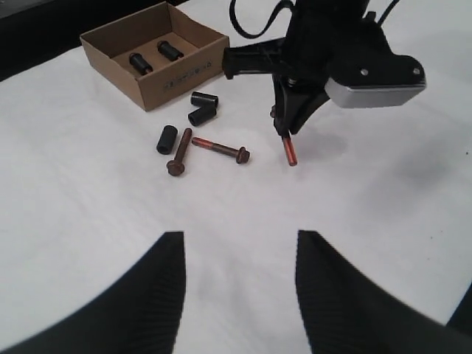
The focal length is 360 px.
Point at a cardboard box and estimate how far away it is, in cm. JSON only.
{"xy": [108, 44], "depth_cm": 52.2}
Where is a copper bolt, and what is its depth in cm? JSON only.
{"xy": [289, 147], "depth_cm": 36.0}
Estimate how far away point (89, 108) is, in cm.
47.6
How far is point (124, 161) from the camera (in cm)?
41.7
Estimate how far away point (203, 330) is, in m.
0.30
